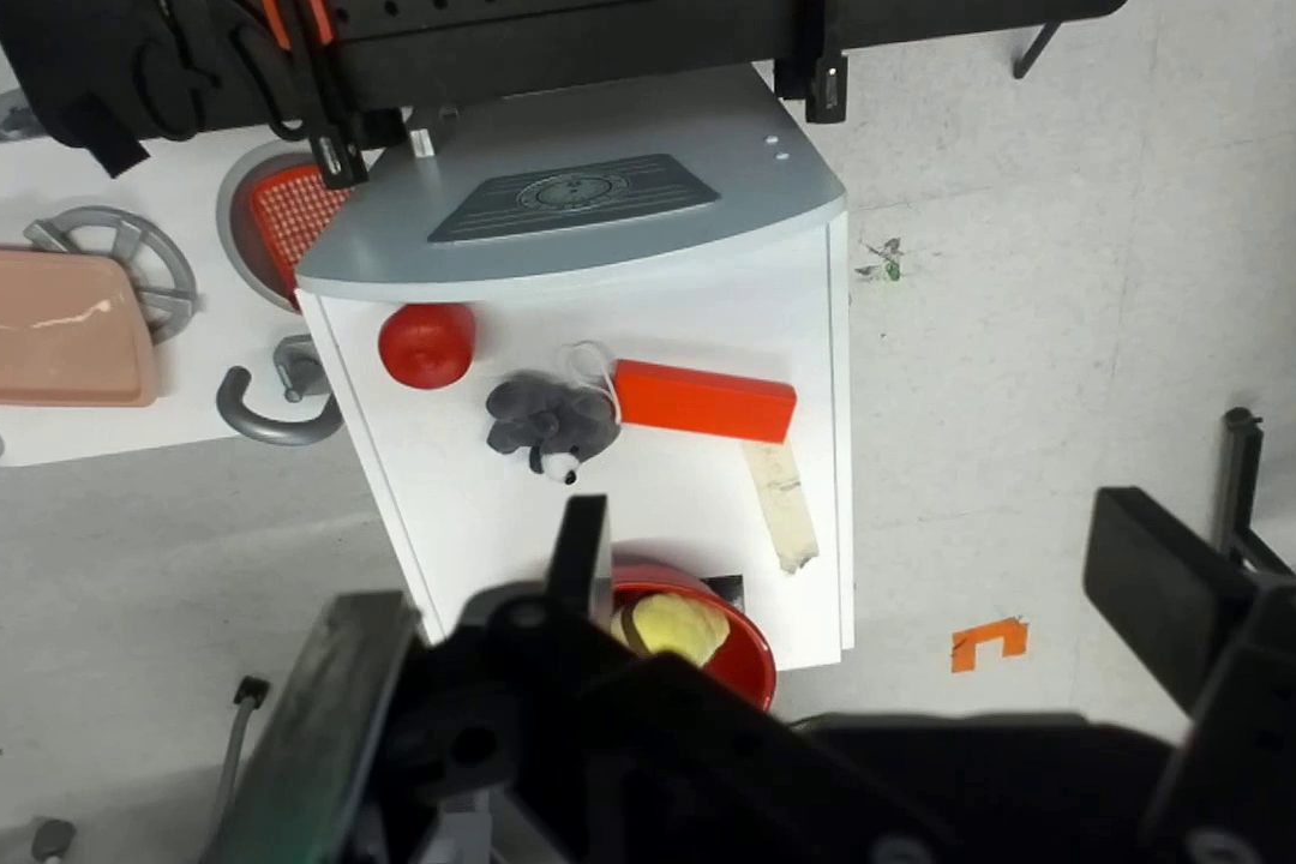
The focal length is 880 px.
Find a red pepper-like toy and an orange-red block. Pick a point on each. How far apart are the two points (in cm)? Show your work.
Red pepper-like toy: pixel (426, 347), depth ~ 37.6 cm
Orange-red block: pixel (706, 402), depth ~ 43.3 cm
Difference in the image plane ~ 12.2 cm
Depth difference = 43.3 - 37.6 = 5.7 cm
Distance = sqrt(difference in the image plane**2 + depth difference**2) = sqrt(12.2**2 + 5.7**2) = 13.5 cm
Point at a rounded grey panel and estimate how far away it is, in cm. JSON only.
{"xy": [600, 228], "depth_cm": 39.5}
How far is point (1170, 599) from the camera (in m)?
0.135
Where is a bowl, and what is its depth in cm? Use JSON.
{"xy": [749, 669], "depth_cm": 49.4}
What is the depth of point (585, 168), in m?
0.468
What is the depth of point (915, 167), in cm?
121.0
